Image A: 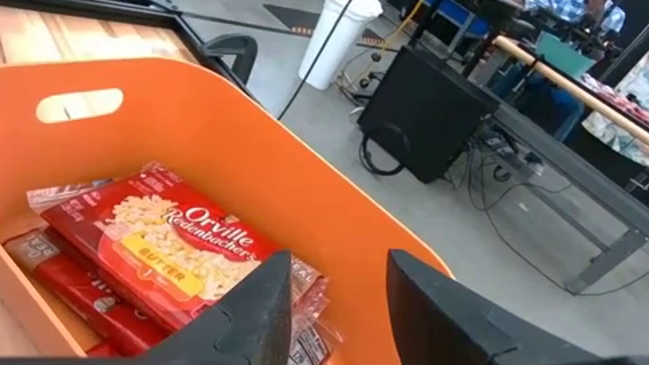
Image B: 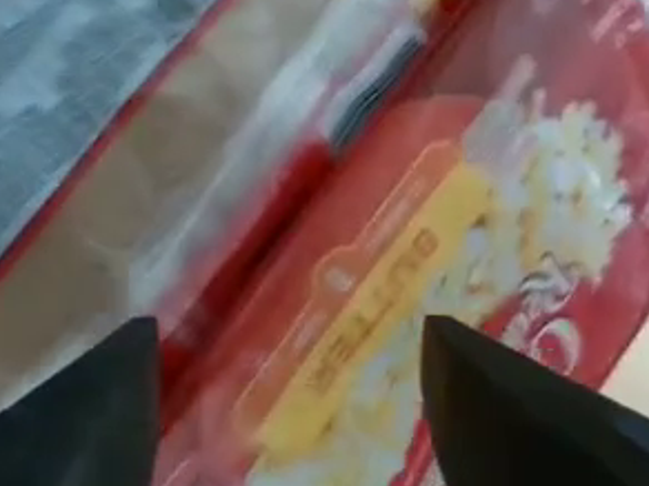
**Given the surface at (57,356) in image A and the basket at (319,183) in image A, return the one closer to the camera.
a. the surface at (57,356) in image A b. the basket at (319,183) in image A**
a

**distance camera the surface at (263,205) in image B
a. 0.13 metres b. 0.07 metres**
a

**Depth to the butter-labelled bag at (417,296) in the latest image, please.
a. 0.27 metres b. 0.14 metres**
b

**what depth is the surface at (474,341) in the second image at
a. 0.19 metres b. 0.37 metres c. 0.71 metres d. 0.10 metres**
d

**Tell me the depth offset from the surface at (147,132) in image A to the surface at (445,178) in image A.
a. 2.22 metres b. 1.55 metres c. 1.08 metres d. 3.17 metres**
a

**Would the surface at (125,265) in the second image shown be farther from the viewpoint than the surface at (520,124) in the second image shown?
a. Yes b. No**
b

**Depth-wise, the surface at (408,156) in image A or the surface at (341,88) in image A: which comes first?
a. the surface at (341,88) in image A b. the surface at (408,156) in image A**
b

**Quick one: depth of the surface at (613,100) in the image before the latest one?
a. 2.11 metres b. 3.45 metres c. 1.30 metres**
a

